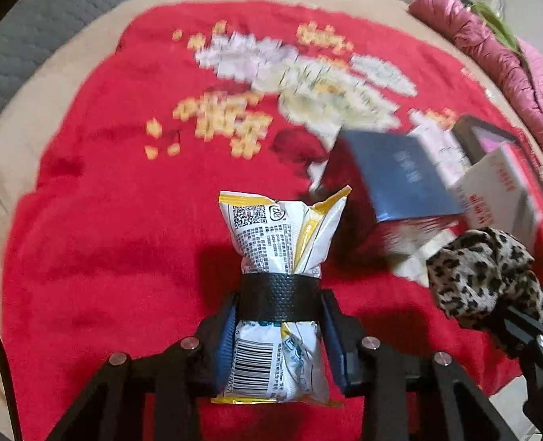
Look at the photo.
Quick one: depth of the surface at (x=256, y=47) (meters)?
Close to 0.30 meters.
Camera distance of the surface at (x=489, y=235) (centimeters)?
It's 9 centimeters away.
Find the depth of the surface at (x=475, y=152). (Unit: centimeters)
It's about 24 centimeters away.
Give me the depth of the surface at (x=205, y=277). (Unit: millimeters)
I'd say 151 millimeters.
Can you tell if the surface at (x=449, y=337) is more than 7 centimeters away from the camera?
Yes
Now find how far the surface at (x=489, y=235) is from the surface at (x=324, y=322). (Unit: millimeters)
My estimate is 95 millimeters.
